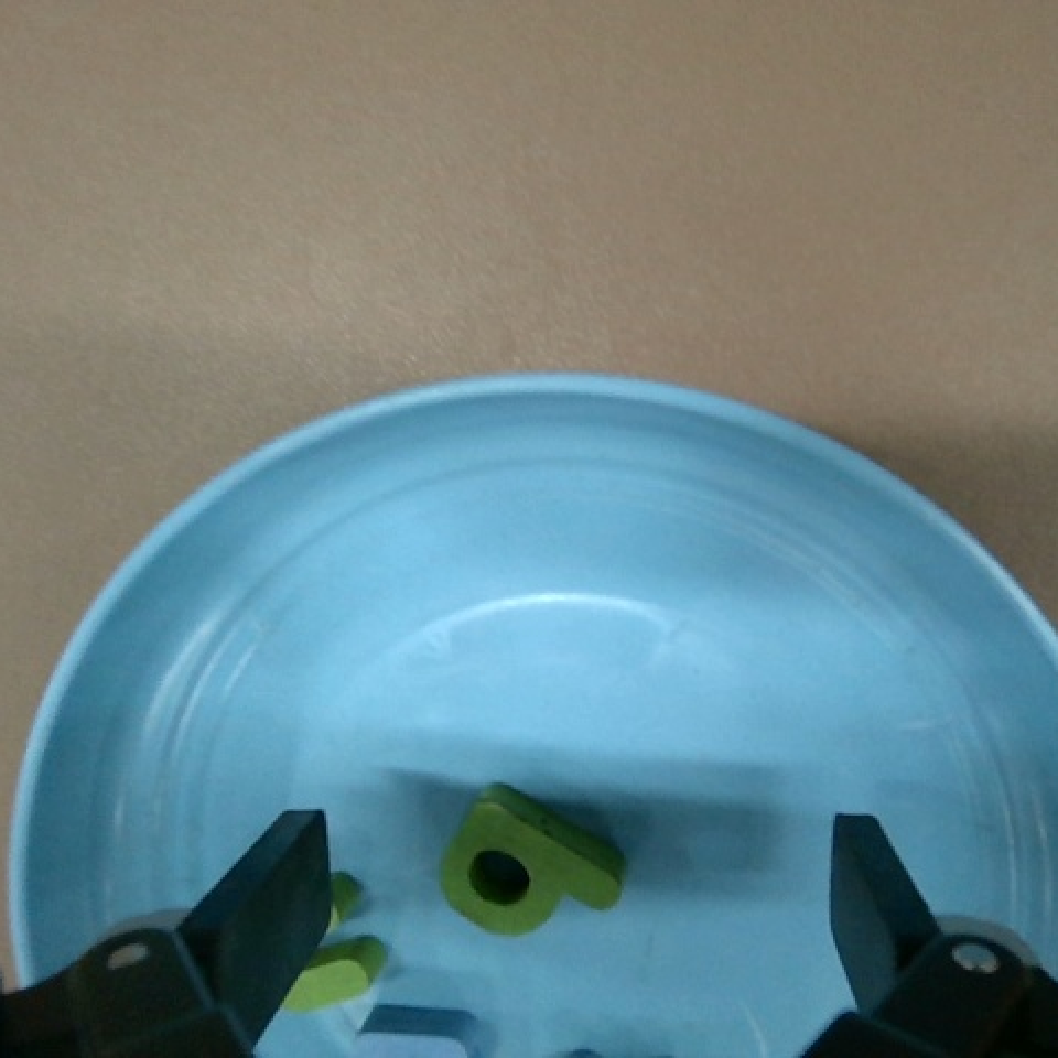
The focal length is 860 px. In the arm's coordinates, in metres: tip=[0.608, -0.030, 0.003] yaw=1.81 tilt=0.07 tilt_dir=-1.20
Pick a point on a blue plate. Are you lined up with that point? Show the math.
Blue plate: at (638, 605)
Spot straight below the gripper: (579, 861)
Error right in the image ≈ 0.012 m
Error up in the image ≈ 0.050 m
Image right, in the arm's axes = (cos(yaw), sin(yaw)) = (cos(1.81), sin(1.81)) = (-0.237, 0.972)
Image up, in the arm's axes = (-sin(yaw), cos(yaw)) = (-0.972, -0.237)
Move = error right × image right + error up × image up = 0.012 × (-0.237, 0.972) + 0.050 × (-0.972, -0.237) = (-0.051, 0.000) m
New position = tip + move = (0.608, -0.030) + (-0.051, 0.000) = (0.557, -0.030) m
Distance to move = √((-0.051)² + 0.000²) = 0.051 m
Lined up (within 0.02 m)? 0.051 ≥ 0.02, so no
